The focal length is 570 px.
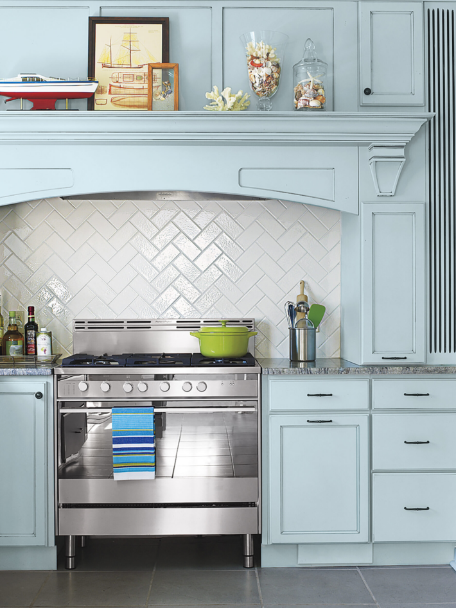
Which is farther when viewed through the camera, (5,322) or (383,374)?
(5,322)

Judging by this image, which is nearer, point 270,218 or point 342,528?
point 342,528

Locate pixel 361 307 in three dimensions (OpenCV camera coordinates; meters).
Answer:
(0.66, 0.02, 2.82)

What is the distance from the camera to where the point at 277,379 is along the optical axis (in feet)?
8.95

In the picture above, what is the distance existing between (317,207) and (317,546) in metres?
1.81

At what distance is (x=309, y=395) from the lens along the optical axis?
2.73 meters

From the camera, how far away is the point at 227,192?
110 inches

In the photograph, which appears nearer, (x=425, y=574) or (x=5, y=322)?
(x=425, y=574)

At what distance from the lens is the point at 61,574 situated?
271 centimetres

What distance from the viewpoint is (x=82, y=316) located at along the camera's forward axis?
324cm

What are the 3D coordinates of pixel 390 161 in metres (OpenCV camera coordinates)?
(0.79, -0.70, 2.78)

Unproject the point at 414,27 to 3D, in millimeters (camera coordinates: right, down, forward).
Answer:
(941, -1397, 2859)

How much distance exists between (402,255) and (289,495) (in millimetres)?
1296

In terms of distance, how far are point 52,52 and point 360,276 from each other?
75.6 inches

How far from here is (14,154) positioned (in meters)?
2.77

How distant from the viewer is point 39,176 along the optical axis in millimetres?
2778

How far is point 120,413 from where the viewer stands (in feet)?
8.78

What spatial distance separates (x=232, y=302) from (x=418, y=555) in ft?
5.29

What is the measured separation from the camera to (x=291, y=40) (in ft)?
9.49

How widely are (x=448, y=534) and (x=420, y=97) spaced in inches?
84.8

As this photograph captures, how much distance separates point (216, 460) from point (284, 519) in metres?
0.43
